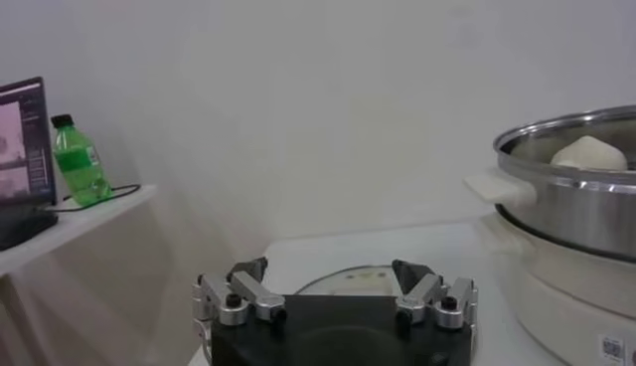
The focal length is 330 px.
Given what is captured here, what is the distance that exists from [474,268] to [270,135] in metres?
0.471

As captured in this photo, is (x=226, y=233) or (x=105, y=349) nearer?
(x=226, y=233)

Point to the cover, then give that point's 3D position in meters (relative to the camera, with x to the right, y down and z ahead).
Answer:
[343,281], at (0.039, 0.161, 0.543)

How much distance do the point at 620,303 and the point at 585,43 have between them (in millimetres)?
474

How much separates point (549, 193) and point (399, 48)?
41.4 cm

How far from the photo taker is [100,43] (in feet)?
2.387

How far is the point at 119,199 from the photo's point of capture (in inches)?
23.85

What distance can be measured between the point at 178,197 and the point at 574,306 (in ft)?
2.591

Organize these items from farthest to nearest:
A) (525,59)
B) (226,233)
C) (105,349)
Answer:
1. (105,349)
2. (226,233)
3. (525,59)

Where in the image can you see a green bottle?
(80,159)

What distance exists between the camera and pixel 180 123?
751 millimetres

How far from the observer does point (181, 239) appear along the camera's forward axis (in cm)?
85.8

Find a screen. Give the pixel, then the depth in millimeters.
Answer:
(20, 129), 657 millimeters

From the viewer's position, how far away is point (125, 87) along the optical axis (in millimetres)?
749

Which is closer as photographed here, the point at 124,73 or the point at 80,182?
the point at 80,182

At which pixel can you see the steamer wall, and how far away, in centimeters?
(576, 200), 27.2 centimeters

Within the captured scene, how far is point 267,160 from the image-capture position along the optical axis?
0.736 meters

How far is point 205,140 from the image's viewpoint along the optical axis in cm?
75.1

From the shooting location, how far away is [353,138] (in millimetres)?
681

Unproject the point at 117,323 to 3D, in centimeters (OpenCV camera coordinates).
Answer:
(-63.6, 43.8, 102.0)

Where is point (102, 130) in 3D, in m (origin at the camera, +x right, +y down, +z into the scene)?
(-0.534, -0.132, 0.799)
